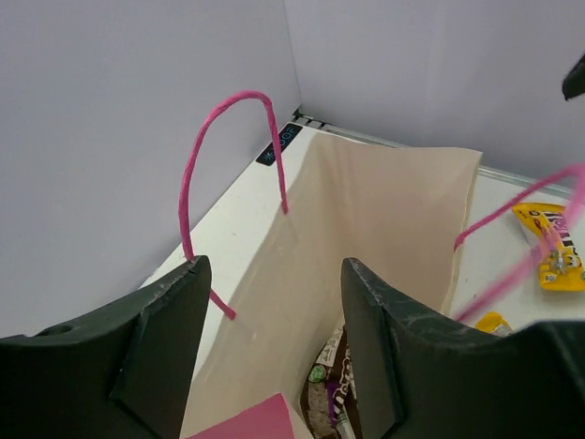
Query: how far is the point at (506, 204) from the point at (263, 142) in real life
In m, please. Answer in JSON.
Result: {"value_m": 0.400}
Query: If I'm looking through this camera, how far away is the point at (263, 142), in m? Answer in JSON.
Result: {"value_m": 0.667}
Query: Would you say the point at (506, 204) sits under 0.32 meters away from the camera? Answer in JSON.
Result: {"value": false}
Query: In three-dimensional space, how far apart are the point at (227, 217) and the point at (148, 235), in m? Answer in JSON.
Result: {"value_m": 0.123}
Query: Range to the point at (148, 235), in m? Answer in JSON.
Result: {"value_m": 0.517}
Query: Say whether the point at (291, 78) sits closer to the lens than the point at (227, 217) does. Answer in JSON.
Result: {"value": false}
